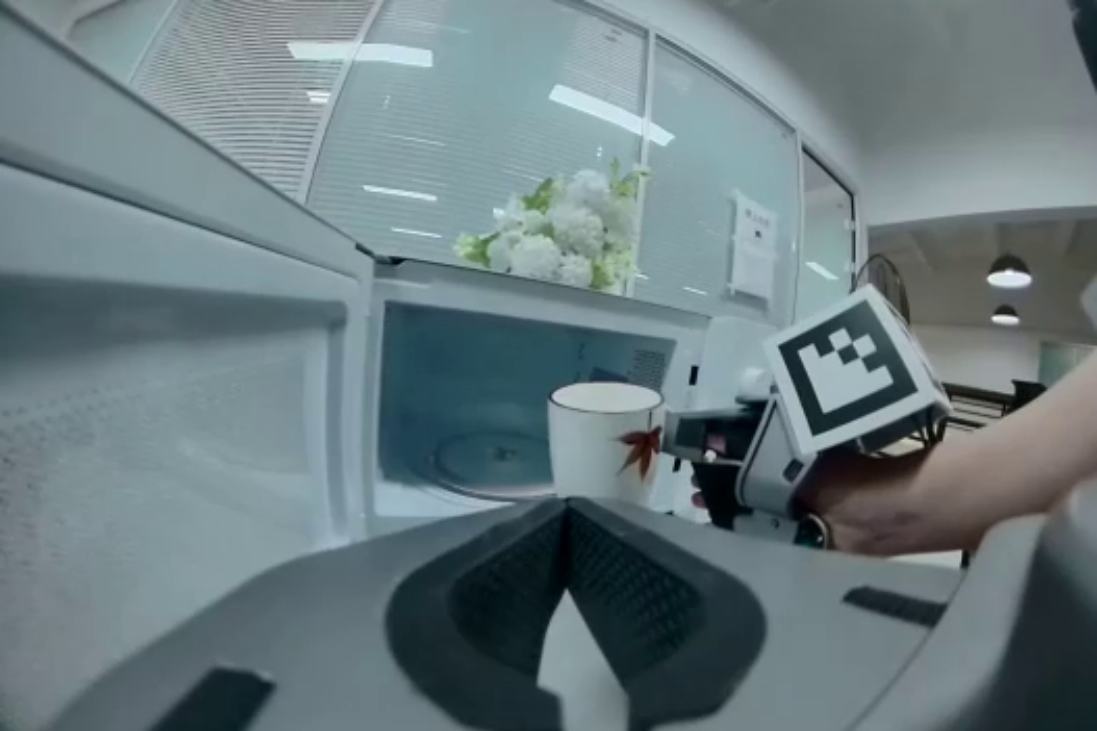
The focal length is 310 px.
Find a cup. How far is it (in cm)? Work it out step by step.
Pixel: (604, 425)
Endpoints: (550, 436), (660, 445)
Size in the image = sqrt((660 - 550)^2 + (445 - 436)^2) = 110 px
True size: about 6.5 cm
Distance from the camera = focal length * true size / size in the image = 310 * 6.5 / 110 = 18.3 cm
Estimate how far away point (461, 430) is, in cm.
45.9
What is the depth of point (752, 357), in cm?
31.9
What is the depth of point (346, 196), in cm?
75.5
